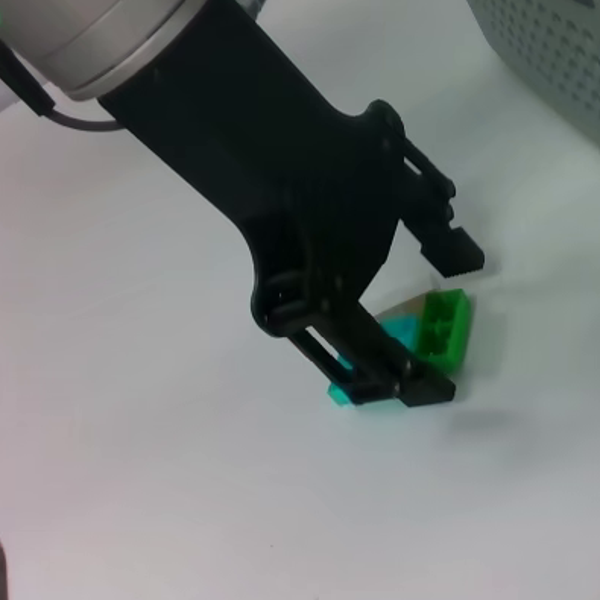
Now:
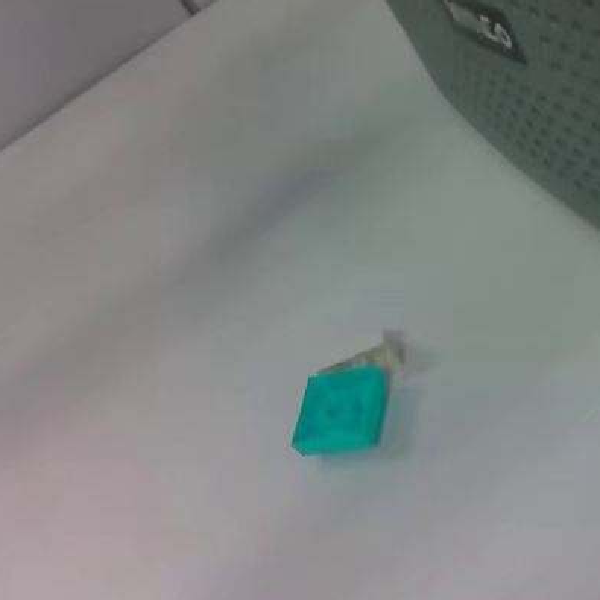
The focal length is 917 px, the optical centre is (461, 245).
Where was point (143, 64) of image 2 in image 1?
hidden
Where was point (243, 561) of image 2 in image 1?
[274, 507]
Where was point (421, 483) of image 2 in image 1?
[459, 438]
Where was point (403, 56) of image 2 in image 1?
[451, 7]
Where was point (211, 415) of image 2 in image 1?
[245, 360]
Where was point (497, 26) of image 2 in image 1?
out of view
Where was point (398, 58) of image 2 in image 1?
[446, 8]
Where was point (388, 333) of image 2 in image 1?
[428, 286]
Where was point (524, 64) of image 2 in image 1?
[591, 7]
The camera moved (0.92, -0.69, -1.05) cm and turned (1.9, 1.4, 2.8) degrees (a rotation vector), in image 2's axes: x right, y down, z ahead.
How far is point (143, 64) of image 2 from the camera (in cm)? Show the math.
Same point in image 1: hidden, so can't triangulate
Estimated depth ≈ 69.3 cm
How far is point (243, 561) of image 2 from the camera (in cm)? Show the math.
Same point in image 1: (274, 507)
Lens distortion: small
With the camera's turn undone = (274, 507) rotated by (-1.9, -1.4, -2.8) degrees = (262, 551)
Shift in x = 262 - 243 = 19 px
Pixels from centre = 262 - 461 = -199 px
Depth = (focal length × move right - pixels from centre × move ahead) / shift = (917 × 0.92 - (-199) × (-1.05)) / 19 = (843.64 - 208.95) / 19 = 634.69 / 19 = 33.4 cm
